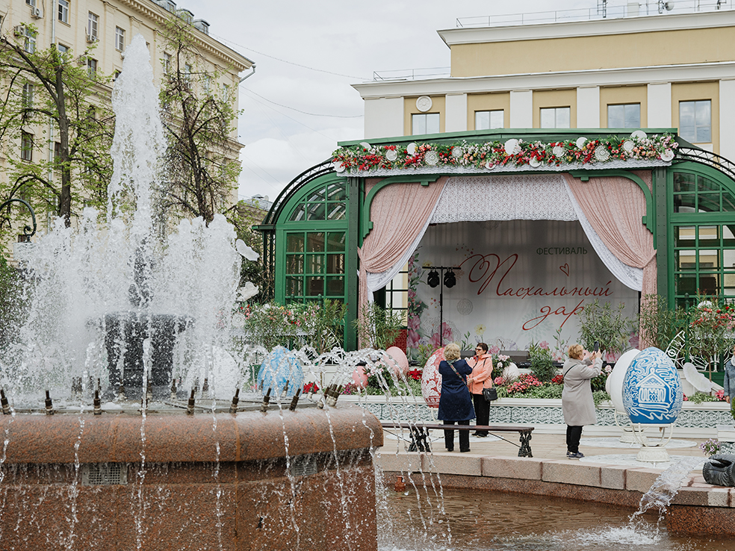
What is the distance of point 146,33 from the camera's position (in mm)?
45613

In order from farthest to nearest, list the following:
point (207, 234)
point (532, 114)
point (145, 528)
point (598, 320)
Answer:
point (532, 114), point (207, 234), point (598, 320), point (145, 528)

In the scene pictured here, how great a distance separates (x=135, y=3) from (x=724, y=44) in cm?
2948

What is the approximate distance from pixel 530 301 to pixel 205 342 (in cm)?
1199

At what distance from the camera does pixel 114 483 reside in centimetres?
469

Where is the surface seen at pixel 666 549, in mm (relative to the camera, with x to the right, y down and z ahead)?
(2606, 2385, 7169)

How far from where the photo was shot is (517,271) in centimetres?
2123

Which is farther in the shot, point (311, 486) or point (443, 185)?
point (443, 185)

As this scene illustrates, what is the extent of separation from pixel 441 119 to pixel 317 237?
19.9 meters

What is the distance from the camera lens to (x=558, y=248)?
20855mm

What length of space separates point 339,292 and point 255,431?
46.2ft

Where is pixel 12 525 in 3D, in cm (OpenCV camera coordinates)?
(-199, 140, 474)

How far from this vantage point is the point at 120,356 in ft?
21.2

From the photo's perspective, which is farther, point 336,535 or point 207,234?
point 207,234

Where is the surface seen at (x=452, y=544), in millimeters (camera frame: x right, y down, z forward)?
(758, 2405, 7411)

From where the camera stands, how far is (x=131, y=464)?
4.71 m

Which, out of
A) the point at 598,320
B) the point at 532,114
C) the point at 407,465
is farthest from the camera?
the point at 532,114

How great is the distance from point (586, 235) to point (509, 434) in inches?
265

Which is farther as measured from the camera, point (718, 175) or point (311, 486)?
point (718, 175)

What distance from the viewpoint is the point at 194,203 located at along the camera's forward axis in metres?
31.0

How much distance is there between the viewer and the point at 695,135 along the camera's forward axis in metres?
33.7

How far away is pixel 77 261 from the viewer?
428 inches

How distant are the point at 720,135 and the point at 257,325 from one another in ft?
77.0
